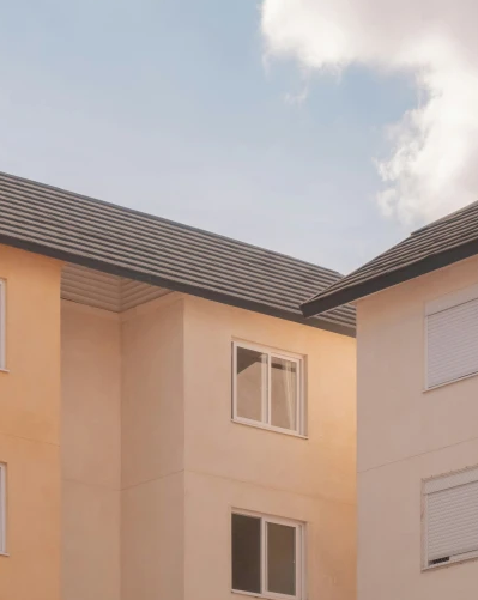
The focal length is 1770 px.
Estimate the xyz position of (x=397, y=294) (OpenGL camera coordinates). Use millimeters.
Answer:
(2684, 101, -30032)

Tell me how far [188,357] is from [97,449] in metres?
2.36

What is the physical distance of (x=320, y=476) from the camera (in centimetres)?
3216

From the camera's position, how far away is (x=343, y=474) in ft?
107

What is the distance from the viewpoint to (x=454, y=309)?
28919 mm

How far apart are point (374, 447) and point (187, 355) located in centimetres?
368

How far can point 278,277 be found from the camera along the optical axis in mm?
33331

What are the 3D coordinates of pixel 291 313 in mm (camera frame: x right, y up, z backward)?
(956, -239, -32067)

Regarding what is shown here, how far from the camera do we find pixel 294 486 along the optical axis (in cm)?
3169

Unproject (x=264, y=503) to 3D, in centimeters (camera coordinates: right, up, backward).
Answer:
(44, -359, -3112)

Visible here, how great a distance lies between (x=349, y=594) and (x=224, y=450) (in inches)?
145

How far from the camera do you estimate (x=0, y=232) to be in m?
28.3

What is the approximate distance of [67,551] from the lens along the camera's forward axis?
98.9ft

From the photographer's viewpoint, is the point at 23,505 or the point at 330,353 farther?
the point at 330,353

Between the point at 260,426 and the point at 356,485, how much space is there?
211 cm

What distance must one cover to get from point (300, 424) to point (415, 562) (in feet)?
16.1

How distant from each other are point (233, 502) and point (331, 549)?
7.70ft

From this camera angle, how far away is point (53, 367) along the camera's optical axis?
95.0 ft

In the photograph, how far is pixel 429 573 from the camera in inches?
1098

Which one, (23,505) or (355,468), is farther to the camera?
(355,468)
